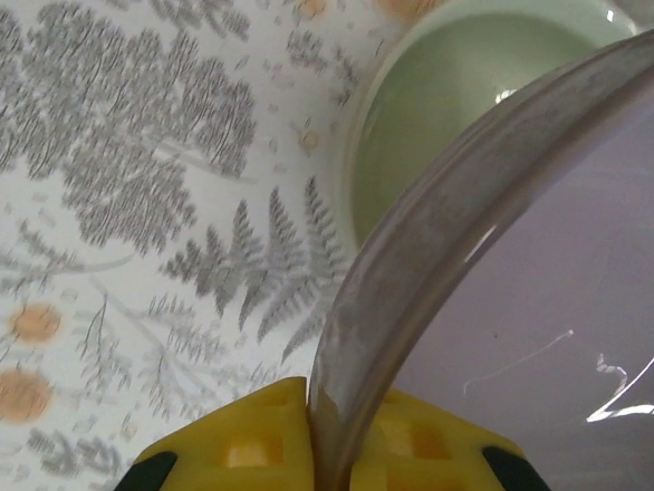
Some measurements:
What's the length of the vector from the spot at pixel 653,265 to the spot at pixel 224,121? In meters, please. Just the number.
0.180

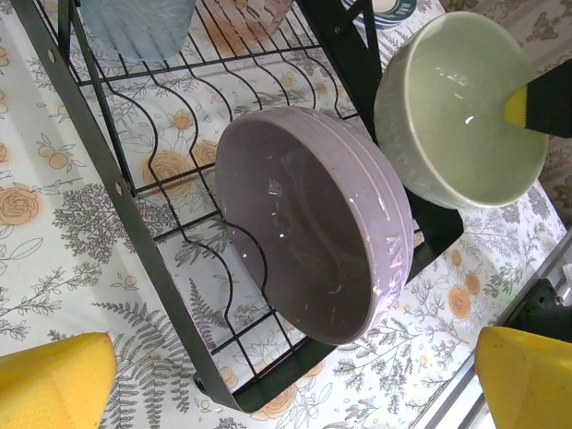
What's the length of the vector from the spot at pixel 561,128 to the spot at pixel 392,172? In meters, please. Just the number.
0.184

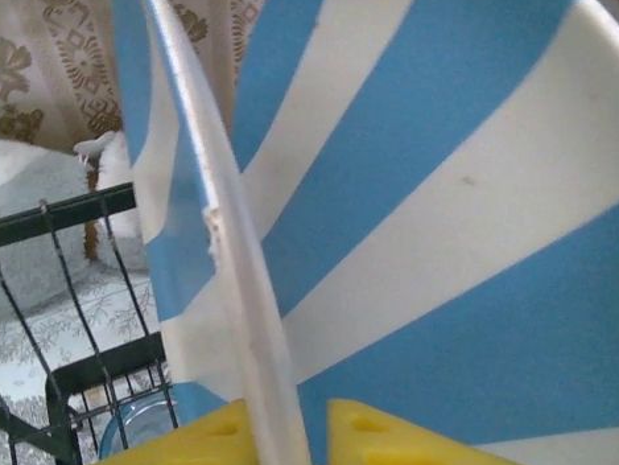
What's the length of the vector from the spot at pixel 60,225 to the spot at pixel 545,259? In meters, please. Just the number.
0.202

